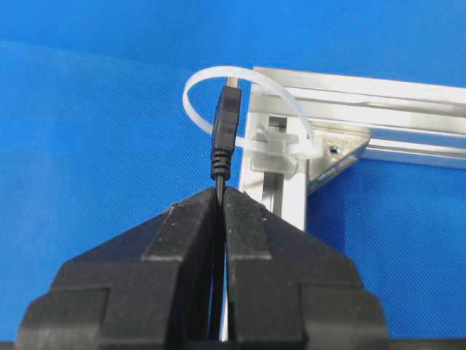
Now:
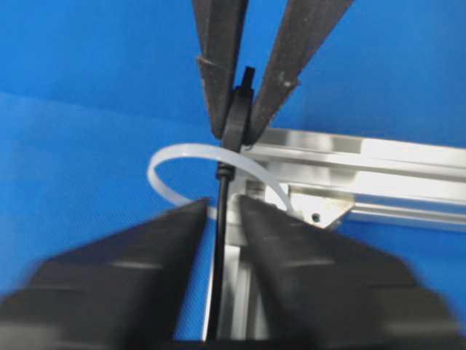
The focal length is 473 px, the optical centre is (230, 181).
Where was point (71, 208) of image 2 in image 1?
[109, 149]
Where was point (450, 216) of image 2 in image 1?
[458, 151]
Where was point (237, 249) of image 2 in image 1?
[262, 174]
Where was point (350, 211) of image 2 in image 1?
[364, 147]
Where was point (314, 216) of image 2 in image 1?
[332, 149]
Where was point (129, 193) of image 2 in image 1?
[161, 135]
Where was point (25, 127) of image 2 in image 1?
[64, 78]
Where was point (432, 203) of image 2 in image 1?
[442, 137]
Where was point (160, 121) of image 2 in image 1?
[188, 72]
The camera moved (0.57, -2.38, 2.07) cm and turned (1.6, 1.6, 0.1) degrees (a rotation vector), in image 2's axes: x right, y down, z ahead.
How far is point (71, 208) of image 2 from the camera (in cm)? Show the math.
In image 1: (109, 149)
Lens distortion: small
Corrected for the turn = (109, 149) rotated by (-1.6, -1.6, -0.1) degrees = (95, 162)
Disparity in y = 162 - 208 = -46 px
Pixels from centre = 162 - 181 = -19 px
Depth = (focal length × move down - pixels from centre × move ahead) / disparity = (473 × (-2.38) - (-19) × 2.07) / (-46) = (-1125.74 - (-39.33)) / (-46) = -1086.41 / (-46) = 23.6 cm
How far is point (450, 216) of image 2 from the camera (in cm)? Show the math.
In image 1: (458, 151)
Lens distortion: small
Corrected for the turn = (458, 151) rotated by (-1.6, -1.6, -0.1) degrees = (442, 164)
Disparity in y = 164 - 216 = -52 px
Pixels from centre = 164 - 181 = -17 px
Depth = (focal length × move down - pixels from centre × move ahead) / disparity = (473 × (-2.38) - (-17) × 2.07) / (-52) = (-1125.74 - (-35.19)) / (-52) = -1090.55 / (-52) = 21.0 cm
